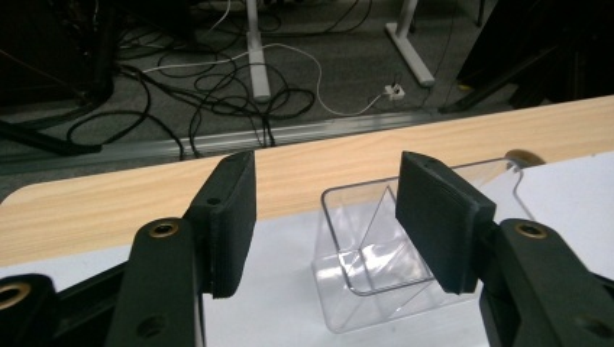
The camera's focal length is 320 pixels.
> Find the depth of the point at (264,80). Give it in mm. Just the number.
1298
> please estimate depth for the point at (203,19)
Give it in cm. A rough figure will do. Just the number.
160
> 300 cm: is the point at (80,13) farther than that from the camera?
No.
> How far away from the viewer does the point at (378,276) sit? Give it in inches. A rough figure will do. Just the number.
10
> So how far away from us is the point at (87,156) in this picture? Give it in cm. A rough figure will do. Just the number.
107
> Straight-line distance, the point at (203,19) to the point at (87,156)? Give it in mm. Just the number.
935
